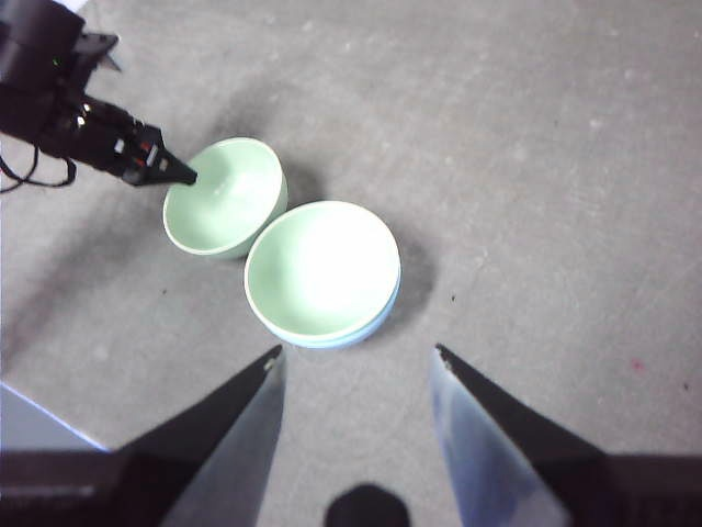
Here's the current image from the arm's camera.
After going 20 in forward, am I still short of the green bowl located at x=215, y=216? Reply YES or NO.
Answer:
NO
Which side of the fingers is the green bowl located at x=215, y=216 on, and how far over, in inches?
Answer:
6.1 in left
